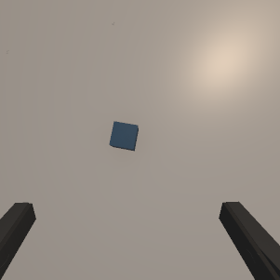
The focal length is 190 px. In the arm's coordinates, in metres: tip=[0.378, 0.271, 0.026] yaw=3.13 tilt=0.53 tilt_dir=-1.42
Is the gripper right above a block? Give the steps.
Block: at (124, 136)
Where the gripper would land: (134, 191)
Offset right in the picture ≈ -0.005 m
Offset up in the picture ≈ 0.042 m
Picture right, in the arm's axes = (cos(yaw), sin(yaw)) = (cos(3.13), sin(3.13)) = (-1.000, 0.012)
Picture up, in the arm's axes = (-sin(yaw), cos(yaw)) = (-0.012, -1.000)
Move = offset right × picture right + offset up × picture up = -0.005 × (-1.000, 0.012) + 0.042 × (-0.012, -1.000) = (0.004, -0.042) m
New position = tip + move = (0.378, 0.271) + (0.004, -0.042) = (0.382, 0.229) m
Distance to move = √(0.004² + (-0.042)²) = 0.042 m
Lined up (within 0.02 m)? 0.042 ≥ 0.02, so no
